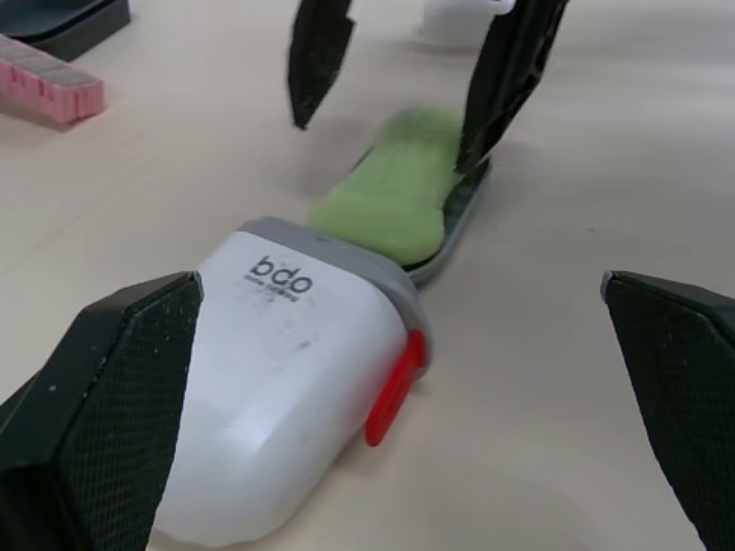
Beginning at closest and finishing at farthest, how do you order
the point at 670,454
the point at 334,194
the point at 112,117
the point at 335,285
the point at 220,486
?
1. the point at 670,454
2. the point at 220,486
3. the point at 335,285
4. the point at 334,194
5. the point at 112,117

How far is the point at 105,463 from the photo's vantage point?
0.065 metres

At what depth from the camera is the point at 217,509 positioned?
0.410 ft

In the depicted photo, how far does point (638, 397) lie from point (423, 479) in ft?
0.217

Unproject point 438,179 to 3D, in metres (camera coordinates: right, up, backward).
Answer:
(0.025, 0.034, -0.209)

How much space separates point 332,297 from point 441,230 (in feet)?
0.204

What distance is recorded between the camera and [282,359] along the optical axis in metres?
0.138

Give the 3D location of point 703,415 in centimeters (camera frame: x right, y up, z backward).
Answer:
(4.2, -1.8, -7.6)

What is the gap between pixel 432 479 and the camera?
144 millimetres

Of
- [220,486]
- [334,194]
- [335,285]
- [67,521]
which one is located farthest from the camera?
[334,194]

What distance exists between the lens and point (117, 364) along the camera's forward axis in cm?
6.8

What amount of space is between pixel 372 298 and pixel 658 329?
77 mm

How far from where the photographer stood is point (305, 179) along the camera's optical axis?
24.7cm

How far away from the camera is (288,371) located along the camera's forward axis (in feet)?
0.445

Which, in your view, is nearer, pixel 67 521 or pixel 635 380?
pixel 67 521

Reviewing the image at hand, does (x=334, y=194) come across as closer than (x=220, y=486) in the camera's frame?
No

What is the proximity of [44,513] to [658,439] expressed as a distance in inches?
3.13

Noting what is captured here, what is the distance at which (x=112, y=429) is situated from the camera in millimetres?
67

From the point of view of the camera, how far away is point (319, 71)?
226 millimetres

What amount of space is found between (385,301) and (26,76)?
266 millimetres

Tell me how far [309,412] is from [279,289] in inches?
1.35

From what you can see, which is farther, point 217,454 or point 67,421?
point 217,454

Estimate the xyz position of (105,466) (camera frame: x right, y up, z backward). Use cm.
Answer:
(-2.9, -2.1, -6.5)
